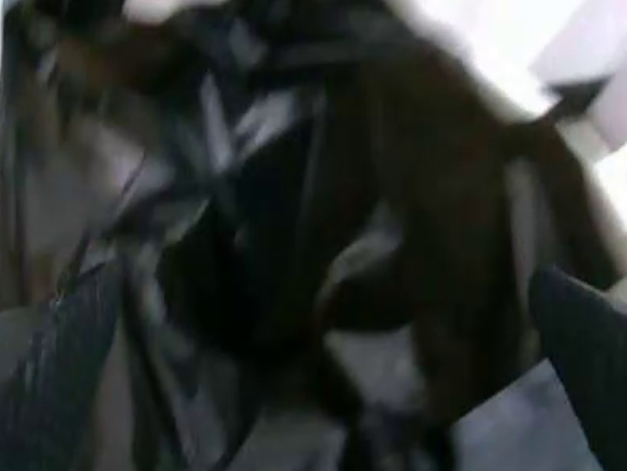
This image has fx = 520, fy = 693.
- What's the camera depth reading for pixel column 548, row 71?
a) 127.5 centimeters b) 63.6 centimeters c) 15.8 centimeters d) 31.7 centimeters
- b)
- How far from pixel column 615, row 23 is pixel column 613, row 125?
a) 5.7 centimeters b) 12.7 centimeters c) 18.8 centimeters d) 8.5 centimeters
- b)
- Depth reading at pixel column 613, row 125?
a) 39.0 centimeters b) 126.6 centimeters c) 70.3 centimeters d) 21.7 centimeters
- c)
- Tell me how far it is between pixel column 548, row 71 and pixel column 619, row 66.
a) 6.7 centimeters b) 11.8 centimeters
- b)
- Pixel column 615, row 23 — depth?
a) 15.2 centimeters b) 61.2 centimeters c) 30.5 centimeters
- b)
- How far back from the lens is pixel column 619, row 66?
a) 68.0 centimeters b) 98.8 centimeters
- a)
